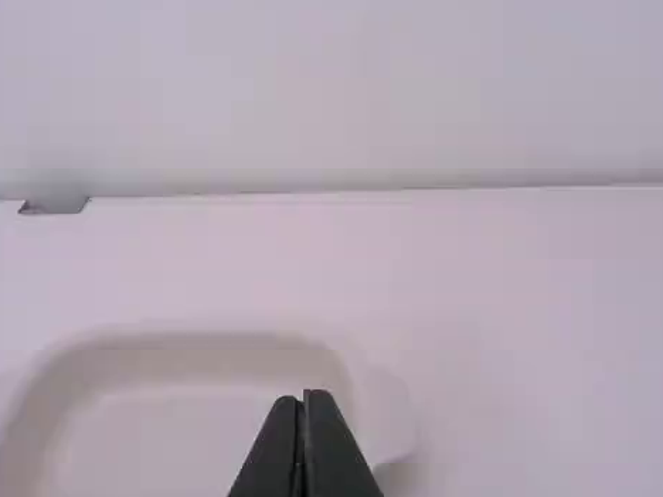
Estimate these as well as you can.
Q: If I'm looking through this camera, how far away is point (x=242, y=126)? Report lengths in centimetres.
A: approx. 56.1 centimetres
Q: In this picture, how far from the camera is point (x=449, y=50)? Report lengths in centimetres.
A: approx. 53.7 centimetres
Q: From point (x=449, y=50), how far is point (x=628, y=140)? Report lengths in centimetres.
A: approx. 22.6 centimetres
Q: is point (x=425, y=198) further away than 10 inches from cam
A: yep
